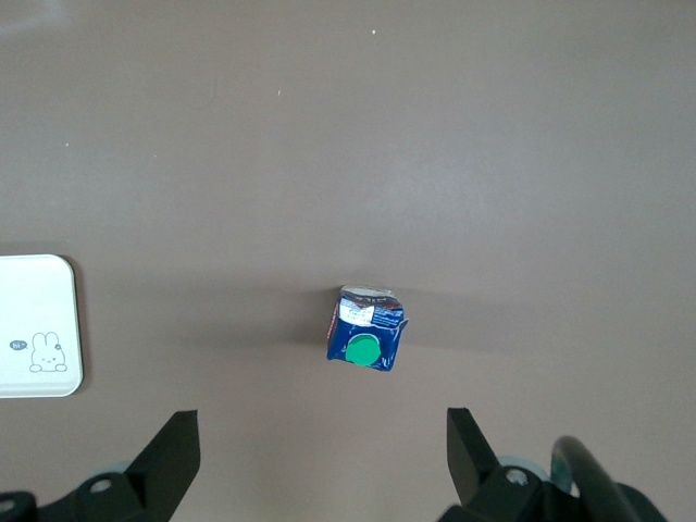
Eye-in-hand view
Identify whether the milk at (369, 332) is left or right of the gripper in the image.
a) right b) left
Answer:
a)
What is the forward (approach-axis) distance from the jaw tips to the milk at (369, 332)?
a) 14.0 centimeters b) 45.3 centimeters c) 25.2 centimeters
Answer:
c)
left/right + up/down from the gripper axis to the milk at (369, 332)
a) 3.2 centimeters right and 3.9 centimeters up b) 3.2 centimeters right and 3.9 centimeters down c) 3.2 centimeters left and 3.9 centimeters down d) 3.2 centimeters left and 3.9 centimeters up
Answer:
b)
